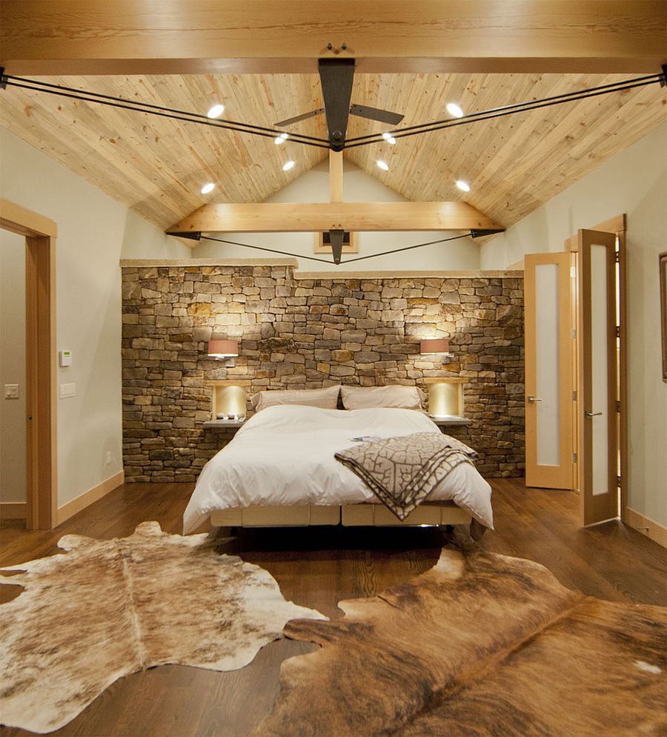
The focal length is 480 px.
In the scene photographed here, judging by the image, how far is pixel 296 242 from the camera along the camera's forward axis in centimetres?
768

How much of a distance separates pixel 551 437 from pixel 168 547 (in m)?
3.71

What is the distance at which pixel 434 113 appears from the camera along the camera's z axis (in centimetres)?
464

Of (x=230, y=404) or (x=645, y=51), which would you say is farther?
(x=230, y=404)

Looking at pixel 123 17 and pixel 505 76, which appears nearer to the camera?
pixel 123 17

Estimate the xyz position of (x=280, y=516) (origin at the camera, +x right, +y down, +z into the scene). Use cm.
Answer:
(-37, 103, 337)

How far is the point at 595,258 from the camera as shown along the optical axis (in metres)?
3.81

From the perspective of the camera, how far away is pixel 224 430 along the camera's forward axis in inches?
208

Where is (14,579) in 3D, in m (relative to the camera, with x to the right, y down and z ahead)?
(-1.90, 1.26, 2.88)

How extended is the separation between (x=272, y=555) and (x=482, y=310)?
3.57 metres

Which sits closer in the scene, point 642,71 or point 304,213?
point 642,71

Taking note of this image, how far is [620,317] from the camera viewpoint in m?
3.88

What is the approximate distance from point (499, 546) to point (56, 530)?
10.9 ft

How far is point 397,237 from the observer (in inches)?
299

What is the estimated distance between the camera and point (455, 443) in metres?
3.69

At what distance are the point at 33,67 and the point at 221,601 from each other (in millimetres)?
2822

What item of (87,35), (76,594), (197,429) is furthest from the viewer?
(197,429)

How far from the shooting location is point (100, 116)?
12.0 ft

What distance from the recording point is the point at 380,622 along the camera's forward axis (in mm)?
2387

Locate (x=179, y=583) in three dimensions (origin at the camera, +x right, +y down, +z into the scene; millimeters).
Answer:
(-898, 1253, 2826)

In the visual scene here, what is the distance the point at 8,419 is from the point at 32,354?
2.22 ft

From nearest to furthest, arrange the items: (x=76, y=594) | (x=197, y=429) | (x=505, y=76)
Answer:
1. (x=76, y=594)
2. (x=505, y=76)
3. (x=197, y=429)

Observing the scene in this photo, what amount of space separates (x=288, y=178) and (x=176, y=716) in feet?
23.1
